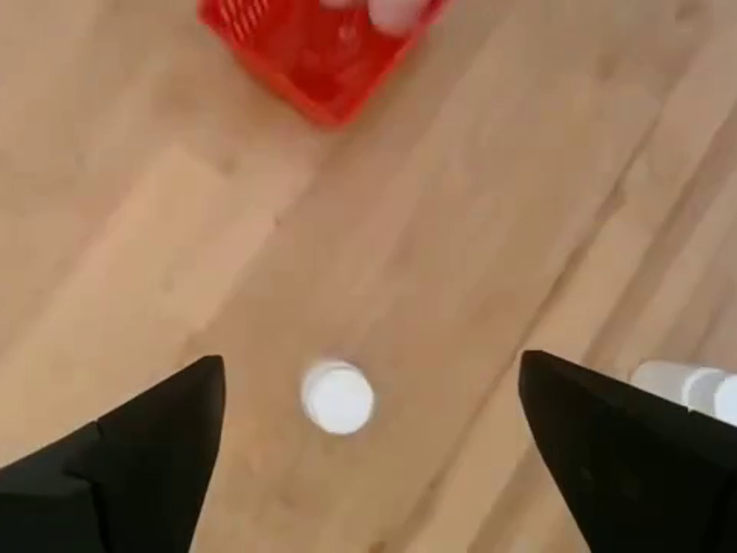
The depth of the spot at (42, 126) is 31.5 centimeters.
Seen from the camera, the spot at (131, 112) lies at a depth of 32.7 centimeters.
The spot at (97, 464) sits 5.9 centimeters from the camera.
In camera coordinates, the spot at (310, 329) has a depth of 34.0 centimeters.
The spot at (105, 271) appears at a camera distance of 31.7 centimeters.
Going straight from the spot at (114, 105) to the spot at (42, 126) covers 5.0 centimeters.
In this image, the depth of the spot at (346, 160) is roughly 35.4 centimeters.
